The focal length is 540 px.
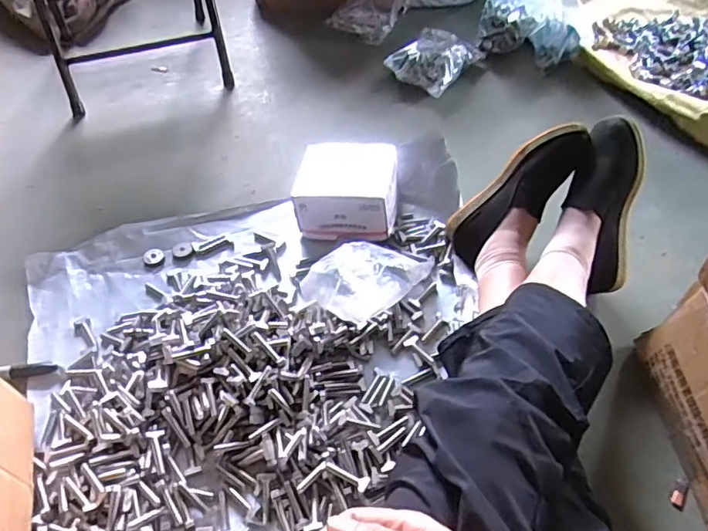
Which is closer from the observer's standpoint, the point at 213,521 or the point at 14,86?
the point at 213,521

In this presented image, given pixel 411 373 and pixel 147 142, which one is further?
pixel 147 142

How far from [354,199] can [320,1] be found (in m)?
0.71

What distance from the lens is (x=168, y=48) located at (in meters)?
1.24

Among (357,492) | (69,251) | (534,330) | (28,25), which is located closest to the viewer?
(534,330)

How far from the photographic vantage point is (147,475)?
24.90 inches

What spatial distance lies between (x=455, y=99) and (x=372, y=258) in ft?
1.76

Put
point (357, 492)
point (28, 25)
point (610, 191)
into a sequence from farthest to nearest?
point (28, 25)
point (610, 191)
point (357, 492)

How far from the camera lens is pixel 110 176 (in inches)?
38.06

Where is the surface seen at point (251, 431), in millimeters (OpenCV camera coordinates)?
(-126, 204, 670)

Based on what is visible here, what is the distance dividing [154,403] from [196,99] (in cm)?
69.1

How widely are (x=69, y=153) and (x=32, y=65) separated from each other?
1.074 ft

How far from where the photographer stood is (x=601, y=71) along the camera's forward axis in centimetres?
112.8

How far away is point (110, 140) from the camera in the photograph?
3.424 ft

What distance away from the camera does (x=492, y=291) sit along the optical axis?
2.516 ft

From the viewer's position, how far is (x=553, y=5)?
114.6 centimetres

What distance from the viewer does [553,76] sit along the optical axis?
1.20 metres

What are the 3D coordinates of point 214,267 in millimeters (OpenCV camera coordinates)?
(-216, 3, 843)

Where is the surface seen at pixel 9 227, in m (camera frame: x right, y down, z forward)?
(-0.576, -0.064, 0.911)

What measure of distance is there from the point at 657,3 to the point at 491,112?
66.9cm

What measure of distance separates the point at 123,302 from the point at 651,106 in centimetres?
101.2

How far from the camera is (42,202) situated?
93.9 centimetres
